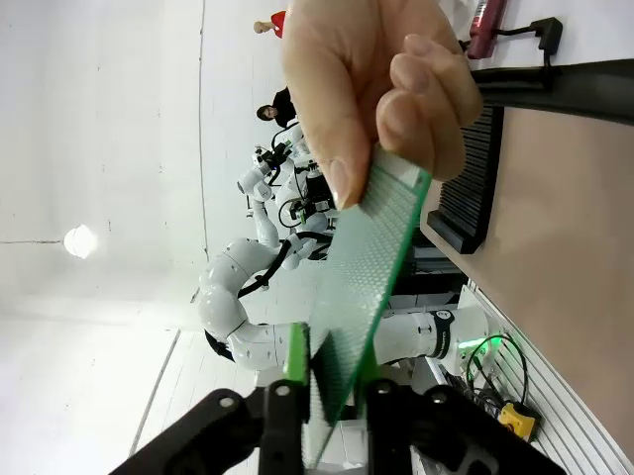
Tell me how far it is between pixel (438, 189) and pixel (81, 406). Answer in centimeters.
367 centimeters
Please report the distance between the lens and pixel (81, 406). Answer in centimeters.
272 centimeters
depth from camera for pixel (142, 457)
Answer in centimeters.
7 centimeters
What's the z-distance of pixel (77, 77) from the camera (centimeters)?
402 centimeters
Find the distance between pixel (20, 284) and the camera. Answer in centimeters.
435 centimeters
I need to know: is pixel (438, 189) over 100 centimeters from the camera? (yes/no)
No
